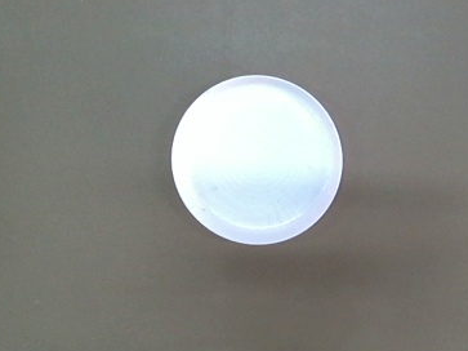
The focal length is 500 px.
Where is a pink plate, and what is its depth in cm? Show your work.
Position in the image: (255, 158)
Opposite edges: (172, 160), (343, 160)
Apparent span = 343 - 172 = 171 px
Actual span ~ 18.6 cm
Depth = focal length * actual span / apparent span = 500 * 18.6 / 171 = 54.4 cm
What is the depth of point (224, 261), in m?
0.579
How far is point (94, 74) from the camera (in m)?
0.535
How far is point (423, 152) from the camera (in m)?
0.559
